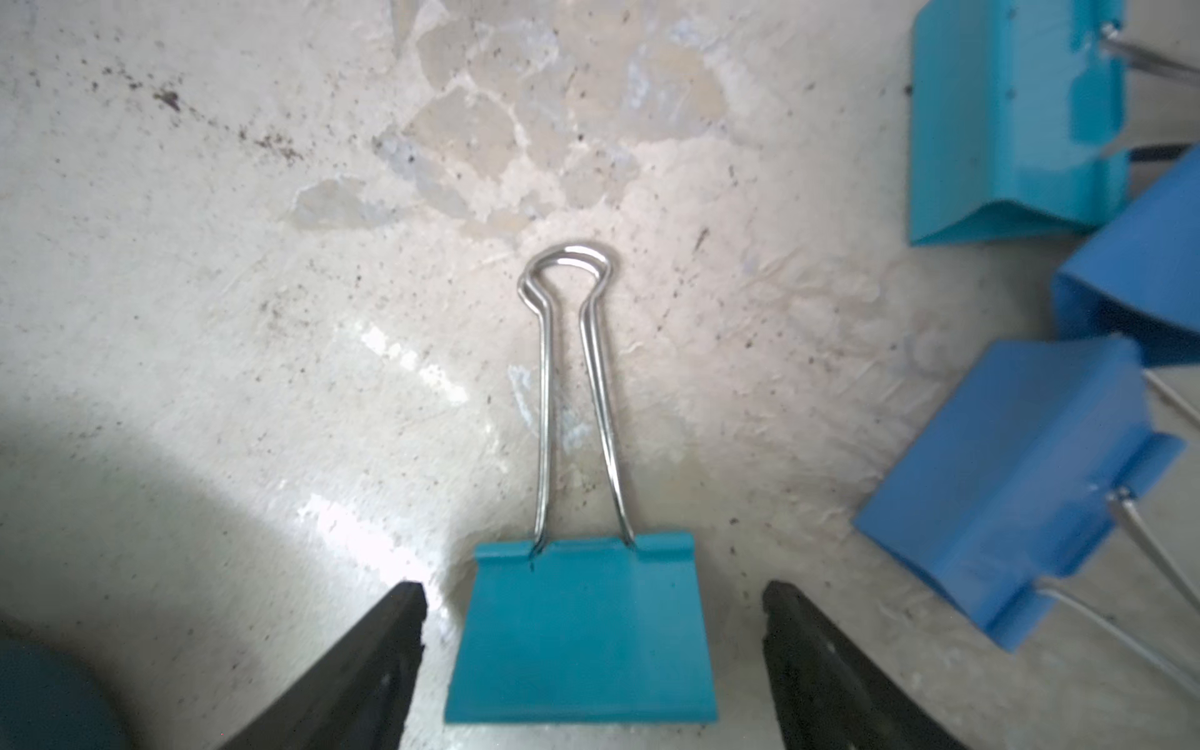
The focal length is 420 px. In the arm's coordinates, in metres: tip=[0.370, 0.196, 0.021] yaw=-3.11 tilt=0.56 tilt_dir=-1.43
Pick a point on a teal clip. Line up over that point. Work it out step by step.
Teal clip: at (582, 635)
Where the gripper would land: (595, 612)
Gap right in the picture ≈ -0.002 m
Gap up in the picture ≈ 0.000 m
Picture right, in the arm's axes = (cos(yaw), sin(yaw)) = (cos(-3.11), sin(-3.11)) = (-1.000, -0.032)
Picture up, in the arm's axes = (-sin(yaw), cos(yaw)) = (0.032, -1.000)
Move = gap right × picture right + gap up × picture up = -0.002 × (-1.000, -0.032) + 0.000 × (0.032, -1.000) = (0.002, 0.000) m
New position = tip + move = (0.370, 0.196) + (0.002, 0.000) = (0.372, 0.196) m
Length of the move = √(0.002² + 0.000²) = 0.002 m
Lined up already (within 0.02 m)? 0.002 < 0.02, so yes
